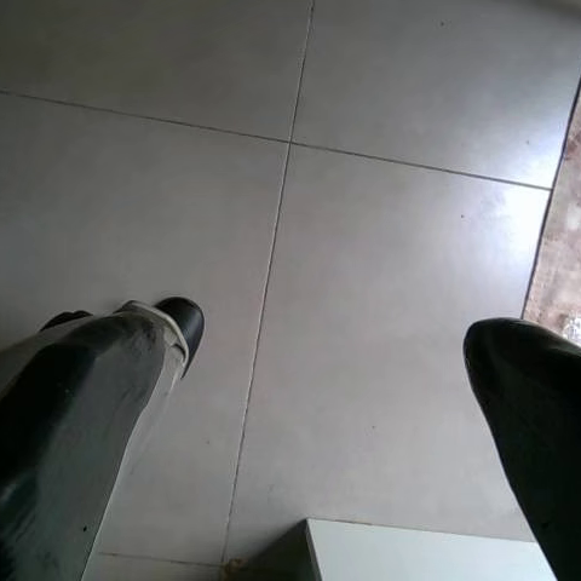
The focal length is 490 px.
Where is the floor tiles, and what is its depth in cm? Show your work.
Pixel: (364, 242)
Edge pixels: (380, 522), (430, 172)
Size in pixels = √((430 − 380)² + (522 − 172)²) = 354 px
Actual size ≈ 49.9 cm
Depth = focal length × actual size ÷ size in pixels = 490 × 49.9 ÷ 354 = 69.1 cm
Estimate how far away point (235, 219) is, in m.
0.64
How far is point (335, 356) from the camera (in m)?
0.67
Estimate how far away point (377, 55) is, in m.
0.62
